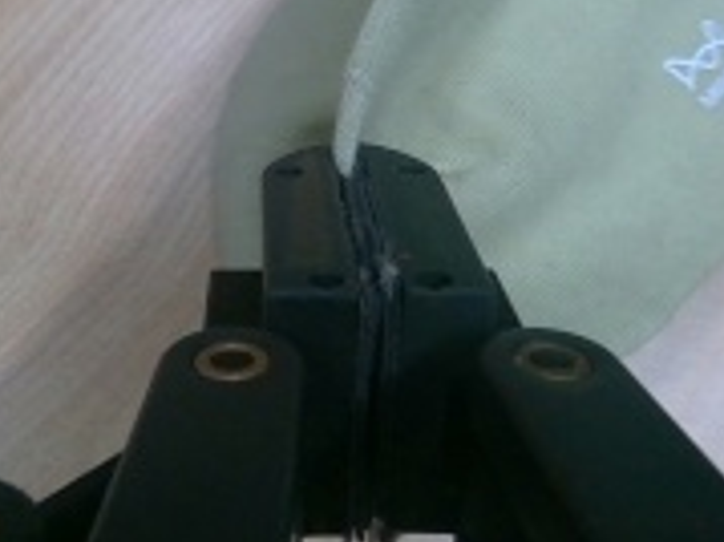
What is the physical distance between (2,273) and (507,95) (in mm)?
87

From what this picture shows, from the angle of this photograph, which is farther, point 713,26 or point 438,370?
point 713,26

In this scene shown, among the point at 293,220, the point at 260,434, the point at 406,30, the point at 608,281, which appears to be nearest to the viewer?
the point at 260,434

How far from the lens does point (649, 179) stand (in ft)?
0.49

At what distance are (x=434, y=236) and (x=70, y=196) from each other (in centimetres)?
8.1

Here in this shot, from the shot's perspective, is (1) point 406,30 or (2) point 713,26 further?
(2) point 713,26

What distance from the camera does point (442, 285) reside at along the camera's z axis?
0.09m

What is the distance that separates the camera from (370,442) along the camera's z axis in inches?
3.45

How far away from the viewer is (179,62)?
157 mm

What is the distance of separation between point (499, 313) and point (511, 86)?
6.0 cm

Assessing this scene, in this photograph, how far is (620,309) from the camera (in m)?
0.15

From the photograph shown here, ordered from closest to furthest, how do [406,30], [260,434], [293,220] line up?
[260,434] → [293,220] → [406,30]

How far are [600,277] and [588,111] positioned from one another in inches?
1.03

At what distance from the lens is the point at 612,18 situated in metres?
0.15

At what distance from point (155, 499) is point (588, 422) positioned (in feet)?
0.11

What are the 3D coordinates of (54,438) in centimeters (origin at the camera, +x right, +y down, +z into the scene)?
(-4.9, 2.7, 13.8)

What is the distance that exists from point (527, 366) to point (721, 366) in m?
0.09

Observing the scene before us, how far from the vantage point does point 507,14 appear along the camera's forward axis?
137 millimetres

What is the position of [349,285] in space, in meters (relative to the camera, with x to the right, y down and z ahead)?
(-0.001, 0.001, 0.084)

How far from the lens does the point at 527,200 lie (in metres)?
0.14

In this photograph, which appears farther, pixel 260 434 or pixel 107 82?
pixel 107 82

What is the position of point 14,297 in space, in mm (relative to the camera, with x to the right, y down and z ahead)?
(-58, 4, 142)

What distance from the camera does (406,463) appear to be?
0.284 ft
